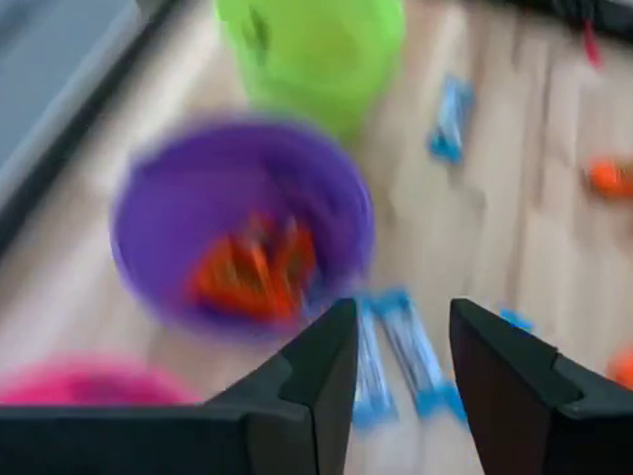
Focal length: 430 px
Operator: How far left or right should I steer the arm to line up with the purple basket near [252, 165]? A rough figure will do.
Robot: Left: 9 cm.
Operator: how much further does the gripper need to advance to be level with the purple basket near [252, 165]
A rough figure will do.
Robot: 21 cm.
